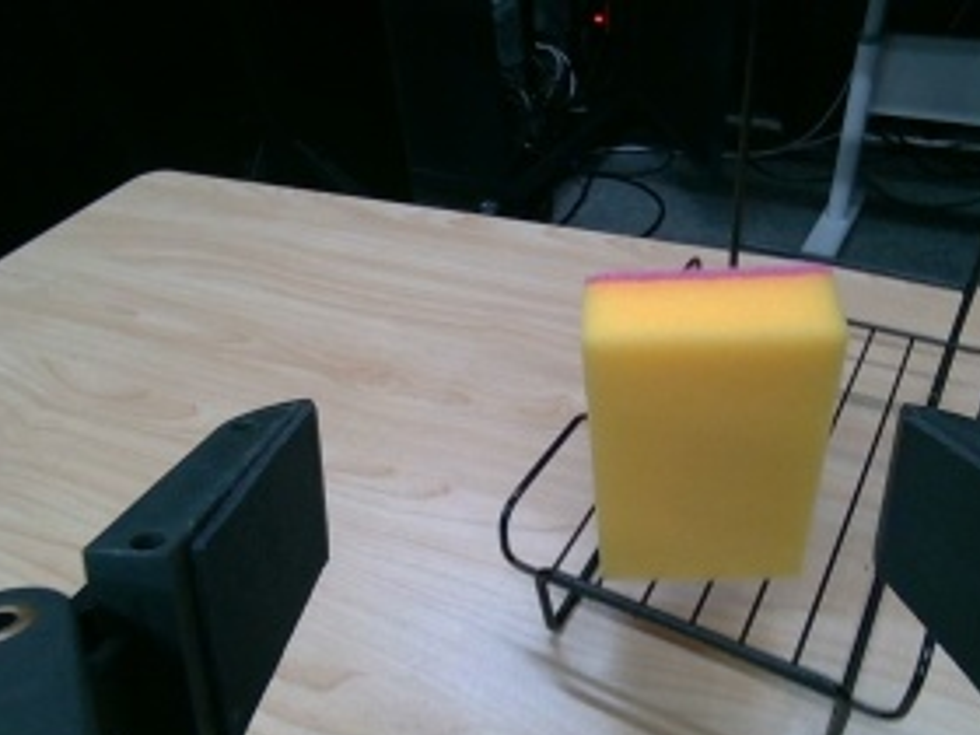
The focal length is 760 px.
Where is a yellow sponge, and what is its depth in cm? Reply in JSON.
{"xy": [712, 341], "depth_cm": 19.9}
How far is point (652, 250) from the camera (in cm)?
49.3
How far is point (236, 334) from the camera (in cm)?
47.8
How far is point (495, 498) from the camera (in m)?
0.354
